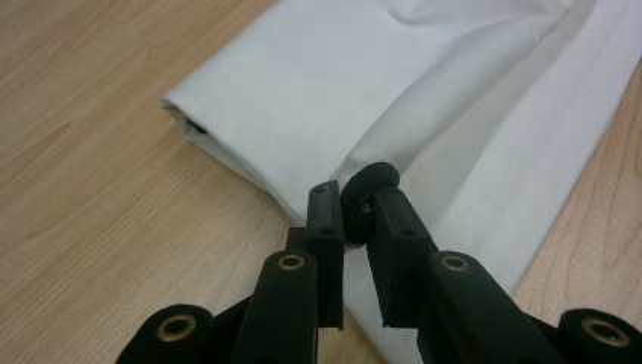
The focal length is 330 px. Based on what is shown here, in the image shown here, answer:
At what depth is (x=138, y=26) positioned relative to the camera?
246 millimetres

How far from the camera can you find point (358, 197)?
99 mm

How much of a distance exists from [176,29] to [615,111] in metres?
0.274

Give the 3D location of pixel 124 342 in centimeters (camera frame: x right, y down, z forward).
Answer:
(-8.2, 6.7, 13.6)

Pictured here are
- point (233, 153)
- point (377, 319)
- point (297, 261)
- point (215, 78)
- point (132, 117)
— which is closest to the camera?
point (297, 261)

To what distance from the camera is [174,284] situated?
146mm

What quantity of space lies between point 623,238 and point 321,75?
6.13 inches

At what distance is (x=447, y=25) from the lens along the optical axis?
7.67 inches

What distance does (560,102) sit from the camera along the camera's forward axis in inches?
6.60

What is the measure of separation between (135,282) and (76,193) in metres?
0.068

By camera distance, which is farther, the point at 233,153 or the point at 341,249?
the point at 233,153

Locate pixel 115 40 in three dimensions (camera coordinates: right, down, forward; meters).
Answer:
(-0.151, -0.105, 0.241)

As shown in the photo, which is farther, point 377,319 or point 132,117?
point 132,117

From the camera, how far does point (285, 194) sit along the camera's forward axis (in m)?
0.139

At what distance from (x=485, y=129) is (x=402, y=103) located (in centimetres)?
4.7

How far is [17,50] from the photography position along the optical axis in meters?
0.248

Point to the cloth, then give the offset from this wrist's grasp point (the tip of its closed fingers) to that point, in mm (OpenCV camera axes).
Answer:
(424, 99), offset (38, -45, 39)

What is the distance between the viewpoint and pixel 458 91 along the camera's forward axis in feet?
0.509
